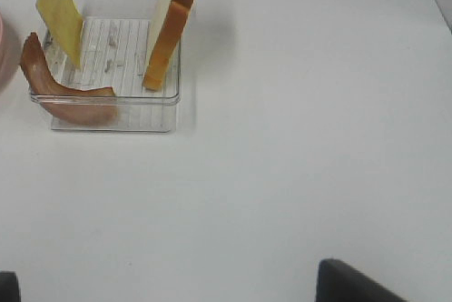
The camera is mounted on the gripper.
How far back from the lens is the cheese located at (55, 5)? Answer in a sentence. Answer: Measured from the camera, the cheese located at (55, 5) is 454mm away.
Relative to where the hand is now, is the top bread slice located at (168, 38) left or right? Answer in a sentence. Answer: For alignment with the top bread slice located at (168, 38), the direction of travel is right.
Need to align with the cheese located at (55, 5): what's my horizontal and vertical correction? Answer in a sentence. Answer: Lining the jaws up with the cheese located at (55, 5) requires a translation of 97mm to the left and 71mm up.
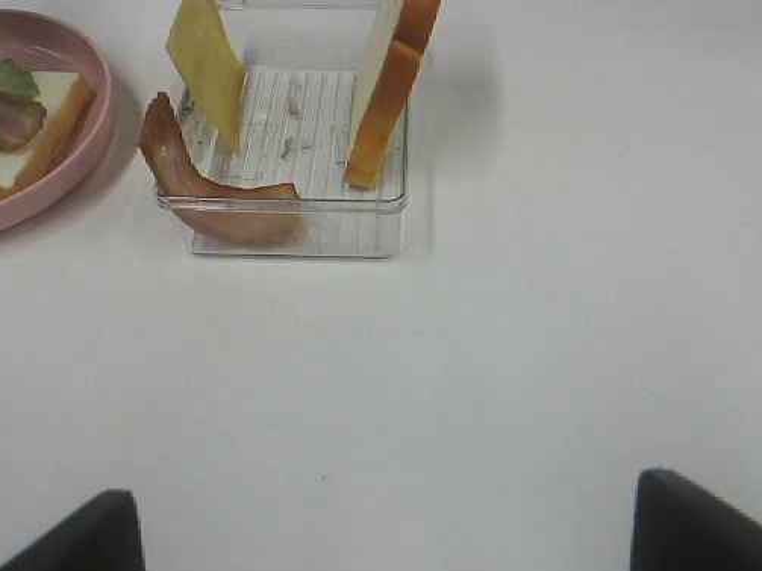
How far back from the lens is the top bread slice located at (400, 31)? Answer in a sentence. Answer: Measured from the camera, the top bread slice located at (400, 31) is 376mm away.
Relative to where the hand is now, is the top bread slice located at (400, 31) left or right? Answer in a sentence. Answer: For alignment with the top bread slice located at (400, 31), the direction of travel is right.
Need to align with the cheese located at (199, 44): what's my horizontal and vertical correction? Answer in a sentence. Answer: Lining the jaws up with the cheese located at (199, 44) requires a translation of 97mm to the left and 72mm up.
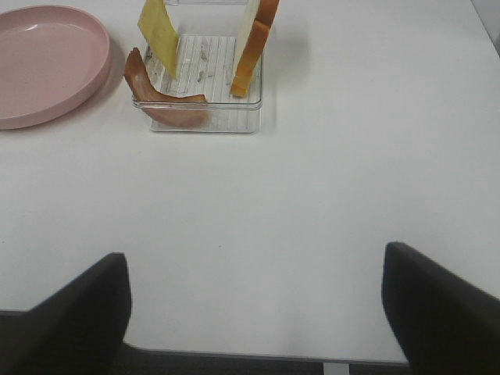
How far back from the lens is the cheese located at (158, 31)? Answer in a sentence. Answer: Measured from the camera, the cheese located at (158, 31) is 462mm away.
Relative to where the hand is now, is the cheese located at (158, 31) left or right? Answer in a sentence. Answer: For alignment with the cheese located at (158, 31), the direction of travel is left.
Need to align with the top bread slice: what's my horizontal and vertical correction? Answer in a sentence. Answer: Lining the jaws up with the top bread slice requires a translation of 12mm to the right and 62mm up.
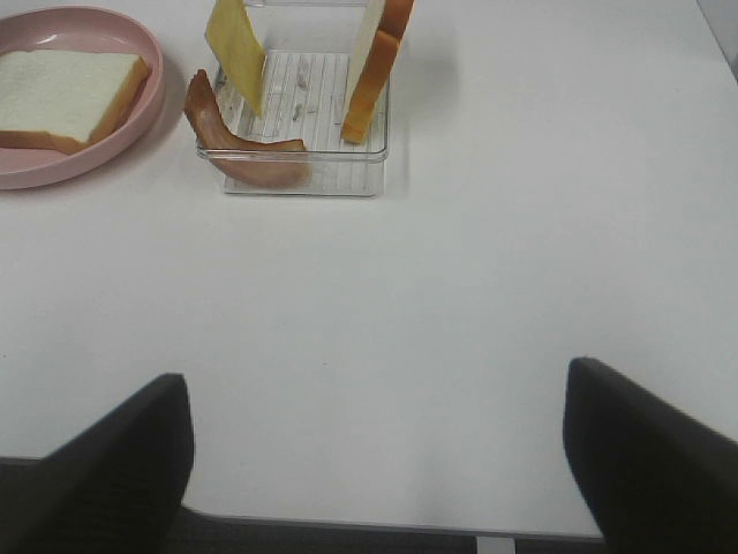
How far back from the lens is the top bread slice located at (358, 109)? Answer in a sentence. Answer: Measured from the camera, the top bread slice located at (358, 109) is 432mm away.
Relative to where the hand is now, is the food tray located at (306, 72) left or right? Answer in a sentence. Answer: For alignment with the food tray, the direction of travel is left.
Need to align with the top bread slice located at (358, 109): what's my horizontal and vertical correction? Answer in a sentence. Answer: Lining the jaws up with the top bread slice located at (358, 109) requires a translation of 1mm to the left and 21mm up.
